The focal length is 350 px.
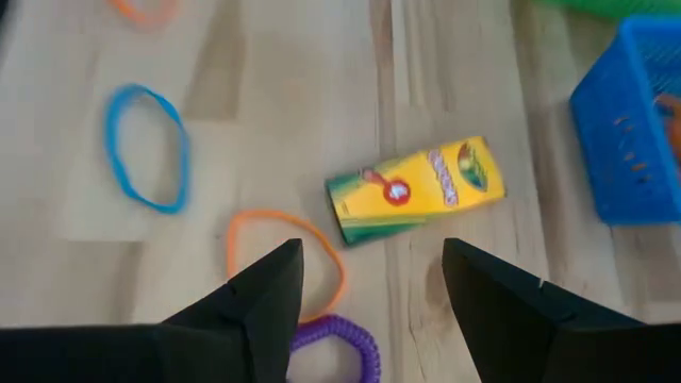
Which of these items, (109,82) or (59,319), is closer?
(59,319)

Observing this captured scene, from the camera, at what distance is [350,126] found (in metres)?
0.207

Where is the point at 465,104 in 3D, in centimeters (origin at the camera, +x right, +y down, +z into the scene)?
(7.6, -5.6, 22.1)

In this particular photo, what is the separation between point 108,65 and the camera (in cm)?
19.9

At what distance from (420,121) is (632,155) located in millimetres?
112

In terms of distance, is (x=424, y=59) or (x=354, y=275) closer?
(x=354, y=275)

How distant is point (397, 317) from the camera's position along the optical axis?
0.179 m

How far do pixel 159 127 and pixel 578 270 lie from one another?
254mm

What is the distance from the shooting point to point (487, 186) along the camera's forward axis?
0.193 meters

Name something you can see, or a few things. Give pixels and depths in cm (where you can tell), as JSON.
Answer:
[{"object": "purple coil", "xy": [341, 346], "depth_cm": 17.1}, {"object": "blue band", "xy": [149, 144]}, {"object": "orange band", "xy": [331, 251]}, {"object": "yellow crayon packet", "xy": [414, 192], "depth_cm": 18.7}]

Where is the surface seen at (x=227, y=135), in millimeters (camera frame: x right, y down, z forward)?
(-68, -32, 196)

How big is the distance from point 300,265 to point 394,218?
0.095 metres

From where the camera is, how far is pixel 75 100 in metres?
0.190

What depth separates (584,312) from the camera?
61mm

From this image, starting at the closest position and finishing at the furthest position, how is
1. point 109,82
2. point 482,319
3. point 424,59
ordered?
point 482,319
point 109,82
point 424,59

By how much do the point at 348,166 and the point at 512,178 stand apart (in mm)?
101

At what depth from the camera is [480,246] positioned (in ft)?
0.642

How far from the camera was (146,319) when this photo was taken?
16.4 centimetres
